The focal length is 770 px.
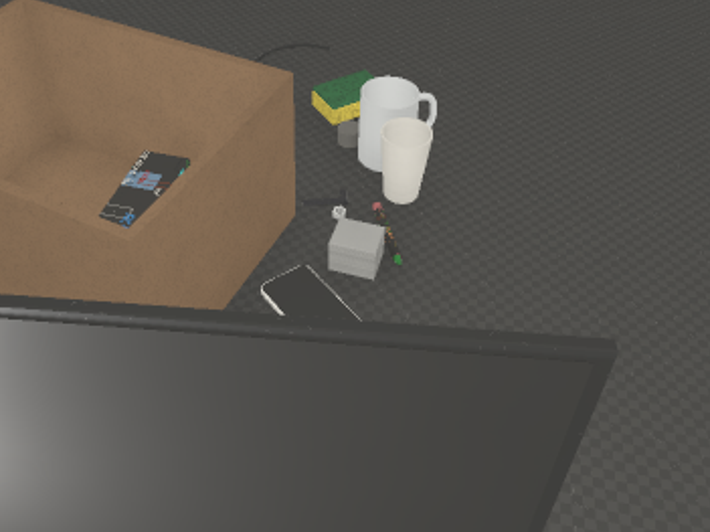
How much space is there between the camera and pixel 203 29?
1334 millimetres

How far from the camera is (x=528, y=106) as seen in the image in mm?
1204

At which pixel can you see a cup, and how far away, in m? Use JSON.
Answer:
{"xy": [403, 160], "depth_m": 0.973}

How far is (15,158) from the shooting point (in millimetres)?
1042

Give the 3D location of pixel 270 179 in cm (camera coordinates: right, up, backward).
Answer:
(-9.9, 10.2, -89.7)

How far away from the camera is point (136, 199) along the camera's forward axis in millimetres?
914

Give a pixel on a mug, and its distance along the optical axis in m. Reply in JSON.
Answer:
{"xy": [379, 118], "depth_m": 1.016}

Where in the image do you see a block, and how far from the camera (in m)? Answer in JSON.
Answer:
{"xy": [357, 247], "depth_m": 0.913}

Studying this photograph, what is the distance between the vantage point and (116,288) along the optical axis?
2.395 ft

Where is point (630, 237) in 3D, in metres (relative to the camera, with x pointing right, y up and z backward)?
(0.352, 0.038, -1.011)

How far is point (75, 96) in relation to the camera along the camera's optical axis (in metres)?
1.027

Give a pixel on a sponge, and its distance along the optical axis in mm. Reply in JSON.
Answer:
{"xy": [340, 98], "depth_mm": 1142}

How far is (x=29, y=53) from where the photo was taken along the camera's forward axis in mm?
993

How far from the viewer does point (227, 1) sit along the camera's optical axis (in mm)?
1408
